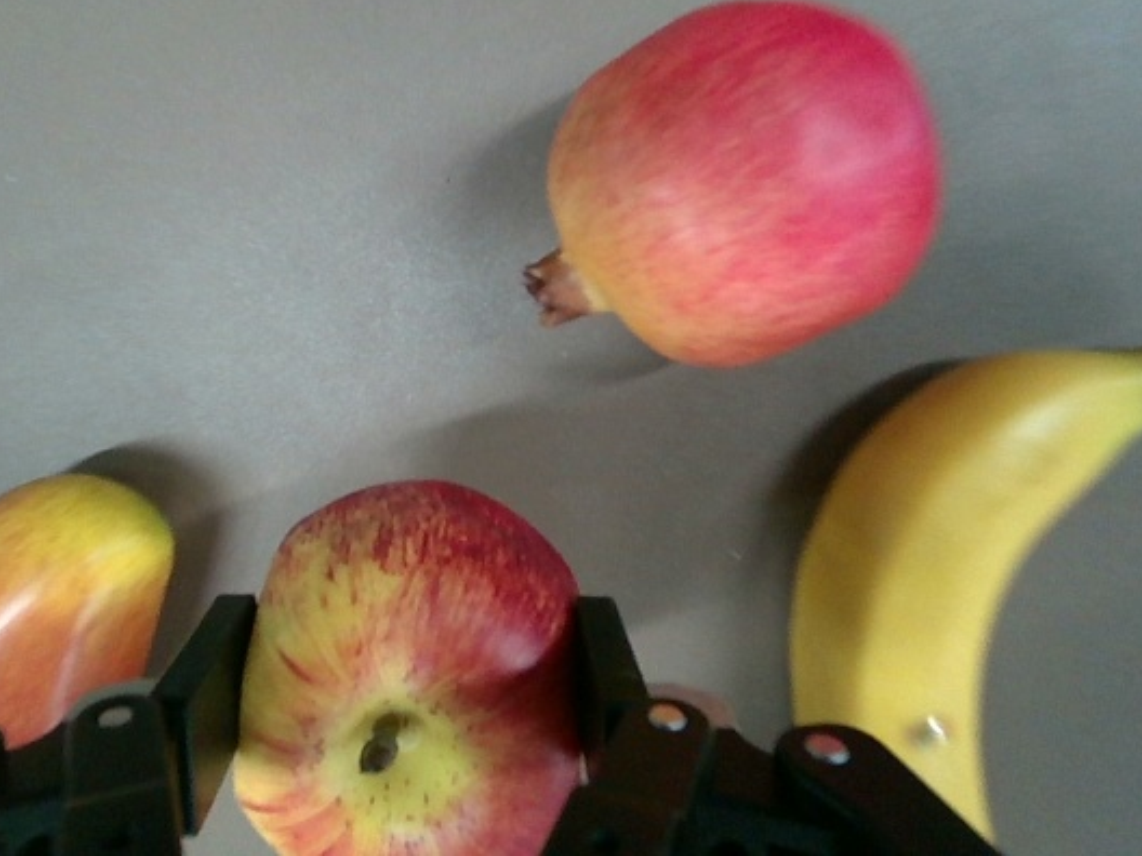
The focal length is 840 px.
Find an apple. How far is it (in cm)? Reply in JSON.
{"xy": [407, 681], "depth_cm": 13.4}
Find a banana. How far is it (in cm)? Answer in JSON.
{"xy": [937, 509], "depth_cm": 18.6}
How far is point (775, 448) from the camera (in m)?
0.22
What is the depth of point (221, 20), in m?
0.22
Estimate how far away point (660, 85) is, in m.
0.15
